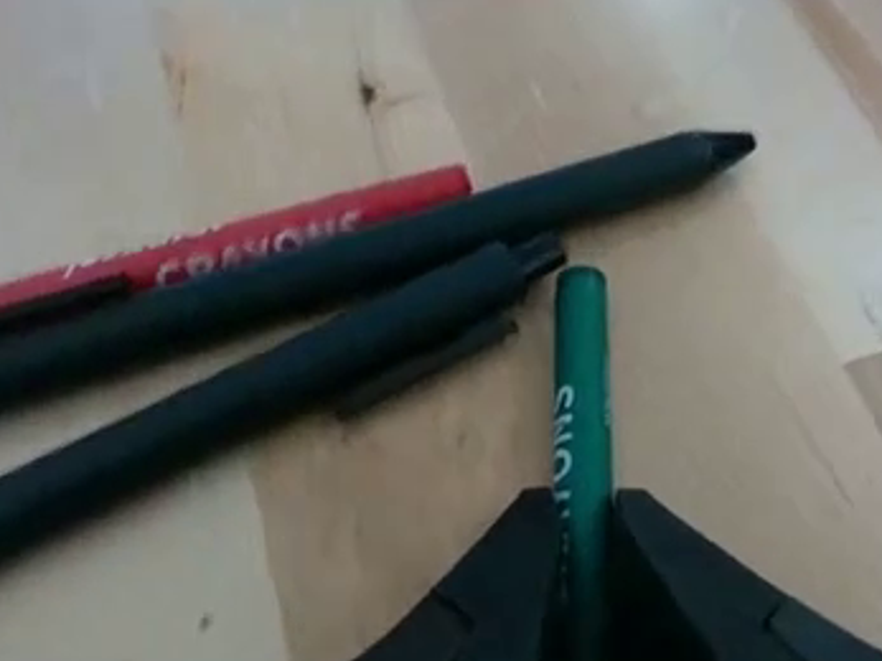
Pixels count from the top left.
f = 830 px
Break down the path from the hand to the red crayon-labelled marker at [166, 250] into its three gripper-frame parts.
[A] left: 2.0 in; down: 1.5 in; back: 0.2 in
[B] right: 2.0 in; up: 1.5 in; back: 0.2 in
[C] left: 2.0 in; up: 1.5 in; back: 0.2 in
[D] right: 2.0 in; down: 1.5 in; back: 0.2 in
C
